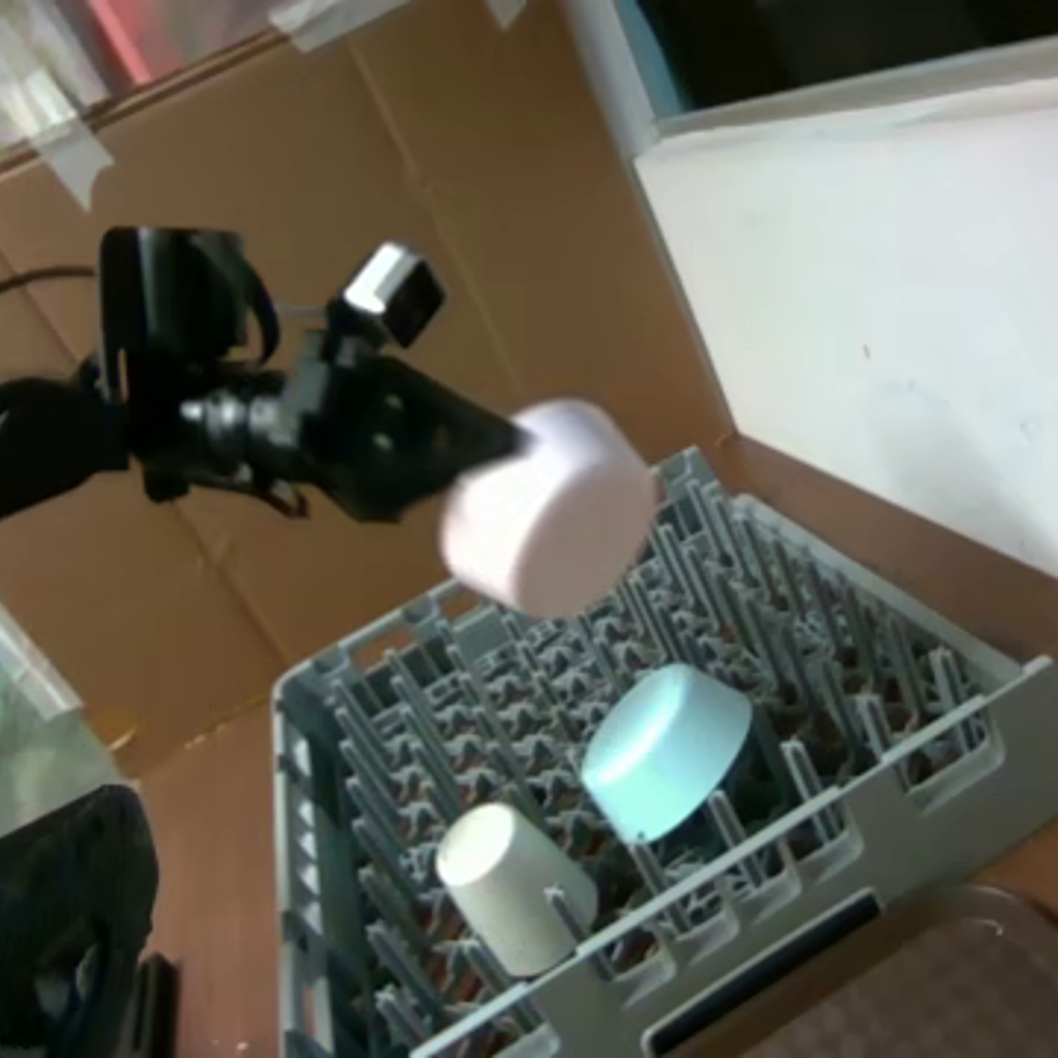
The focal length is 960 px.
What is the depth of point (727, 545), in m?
0.872
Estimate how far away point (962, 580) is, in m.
0.774
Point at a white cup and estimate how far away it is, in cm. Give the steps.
Pixel: (506, 865)
Opposite edges: (472, 928), (555, 845)
Span in the image = sqrt((555 - 472)^2 + (928 - 845)^2) = 117 px
Actual span ≈ 6.6 cm
Distance from the camera = focal length * actual span / span in the image = 960 * 6.6 / 117 = 54.2 cm
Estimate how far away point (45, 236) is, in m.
0.884
